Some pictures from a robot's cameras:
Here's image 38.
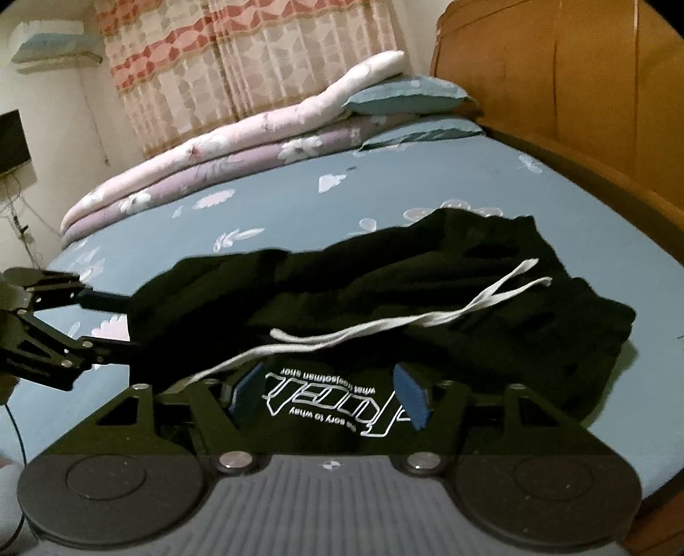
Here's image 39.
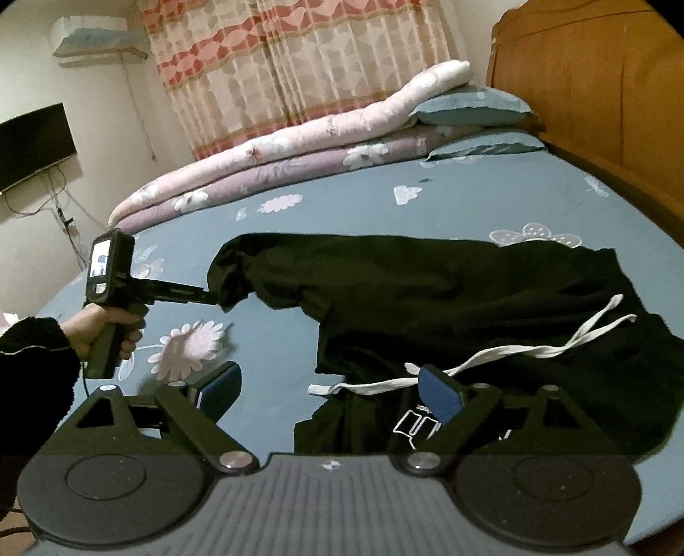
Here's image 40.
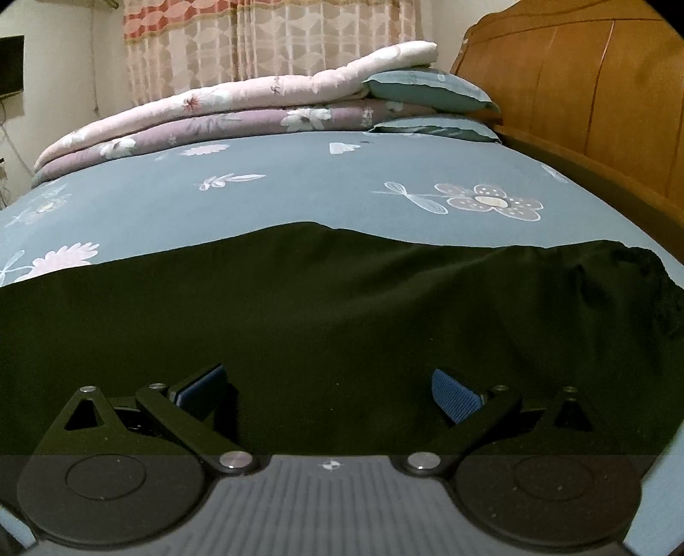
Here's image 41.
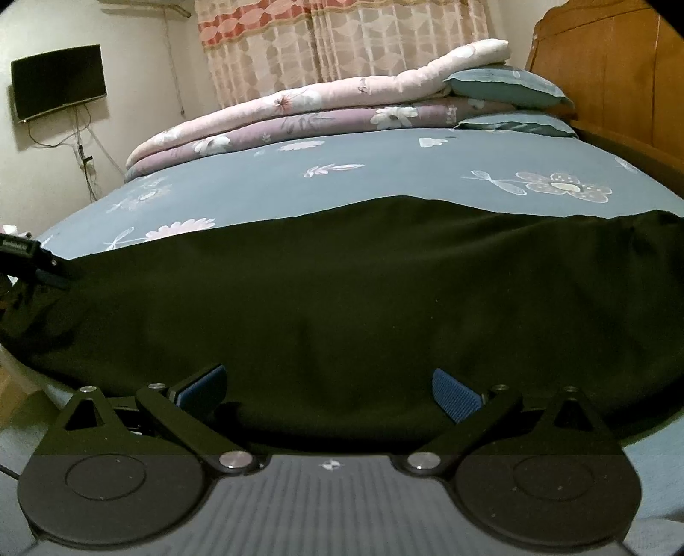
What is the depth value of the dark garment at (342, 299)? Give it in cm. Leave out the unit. 20.8
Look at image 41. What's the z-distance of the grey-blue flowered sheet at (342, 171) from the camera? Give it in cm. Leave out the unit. 52.0
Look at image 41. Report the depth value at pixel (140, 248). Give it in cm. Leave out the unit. 34.3
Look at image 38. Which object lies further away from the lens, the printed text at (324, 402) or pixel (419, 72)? pixel (419, 72)
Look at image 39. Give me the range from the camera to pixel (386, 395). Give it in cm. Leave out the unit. 24.9
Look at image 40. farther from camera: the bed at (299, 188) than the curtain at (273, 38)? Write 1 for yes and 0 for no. 0
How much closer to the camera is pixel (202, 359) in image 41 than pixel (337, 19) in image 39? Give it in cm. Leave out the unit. 162.6
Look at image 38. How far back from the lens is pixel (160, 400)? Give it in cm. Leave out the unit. 8.0
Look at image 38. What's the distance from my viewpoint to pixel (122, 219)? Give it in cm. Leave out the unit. 120.0
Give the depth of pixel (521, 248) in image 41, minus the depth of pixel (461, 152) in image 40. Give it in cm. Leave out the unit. -44.8
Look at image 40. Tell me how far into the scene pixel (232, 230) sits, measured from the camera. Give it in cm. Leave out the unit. 31.6
